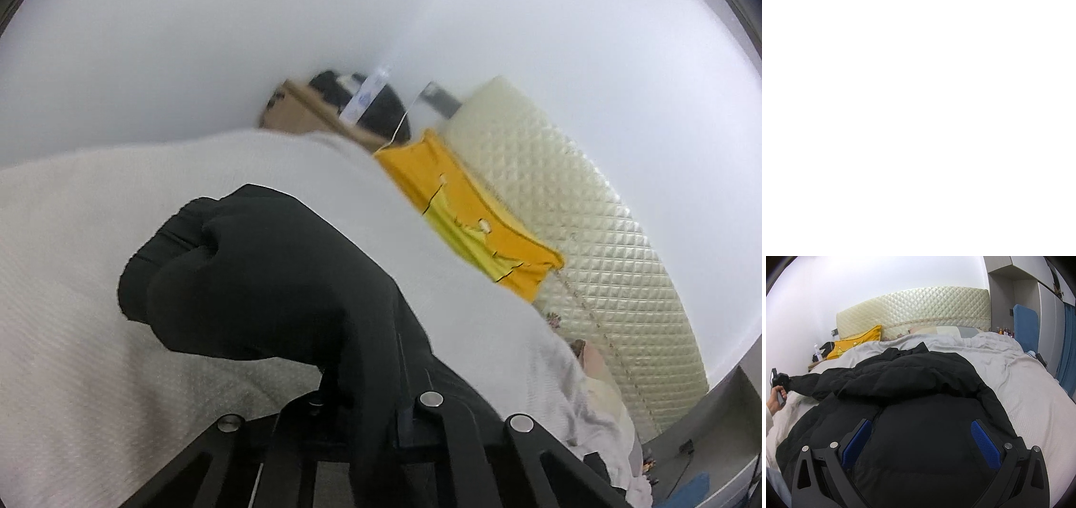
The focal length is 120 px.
(1) Let me know the depth of the point at (909, 482). Roughly is fine.
Solution: 12 cm
(2) Tell me which of the black puffer jacket near (913, 411) and the point at (828, 323) sits nearer to the lens.
Solution: the black puffer jacket near (913, 411)
(3) The point at (939, 417) is how far from the camera? Roughly is fine.
Solution: 23 cm
(4) I'm trying to figure out if the point at (1001, 315) or the point at (840, 412) is closer to the camera. Which?
Solution: the point at (840, 412)
(5) From the camera's viewpoint, is the point at (867, 449) closer in than the point at (895, 365)? Return a boolean.
Solution: true
